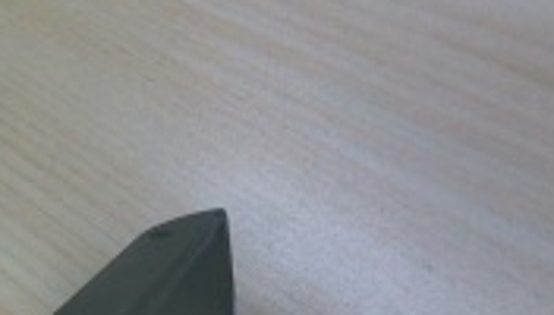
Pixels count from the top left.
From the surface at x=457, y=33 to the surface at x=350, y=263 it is 5.2 cm.
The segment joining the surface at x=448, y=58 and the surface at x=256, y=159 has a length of 4.1 cm.
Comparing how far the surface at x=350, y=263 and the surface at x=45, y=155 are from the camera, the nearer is the surface at x=350, y=263.
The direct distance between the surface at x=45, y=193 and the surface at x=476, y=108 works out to 7.8 cm.
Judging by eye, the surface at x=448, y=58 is 12.9 cm from the camera.
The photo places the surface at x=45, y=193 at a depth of 13.1 cm.
